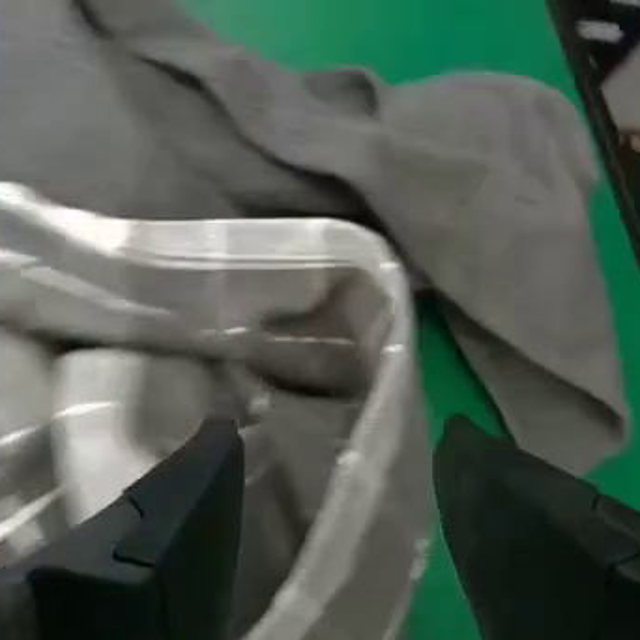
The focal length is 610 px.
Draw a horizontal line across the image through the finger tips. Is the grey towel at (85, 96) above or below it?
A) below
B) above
B)
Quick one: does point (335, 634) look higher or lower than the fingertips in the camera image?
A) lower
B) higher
A)
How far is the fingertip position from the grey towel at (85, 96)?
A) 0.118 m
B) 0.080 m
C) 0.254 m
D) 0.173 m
D)
